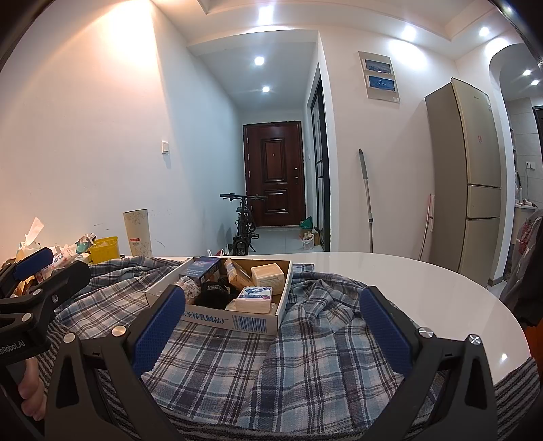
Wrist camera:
Taking depth into account, the point at (415, 261) and the point at (429, 199) are 1.4 meters apart.
Taking depth into account, the point at (135, 142) and the point at (260, 244) are 2.5 meters apart.
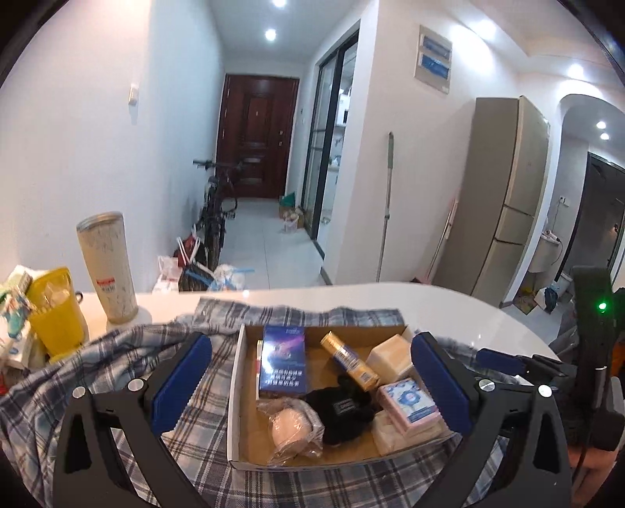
Taking depth into account, the point at (316, 133) and the point at (273, 102) are 1.4 meters apart.
Taking depth into account, the point at (190, 287) and the point at (334, 152) are 1.9 meters apart.
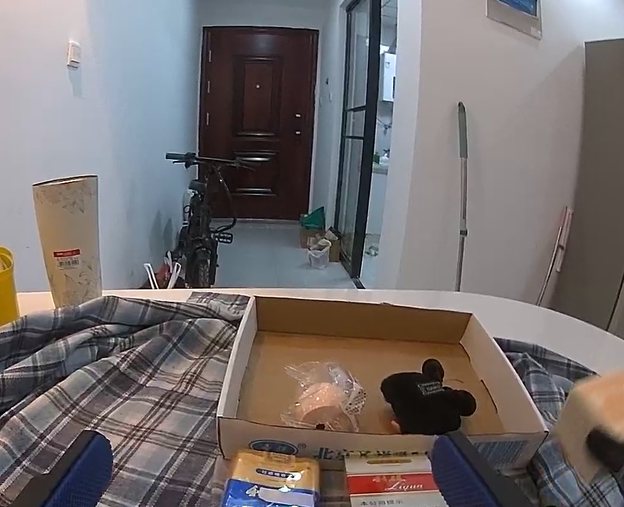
Taking depth into account, the point at (372, 463) and the point at (161, 139) are 2.6 meters apart.
Taking depth into account, the point at (407, 99) and the point at (79, 119) are 1.3 meters apart.
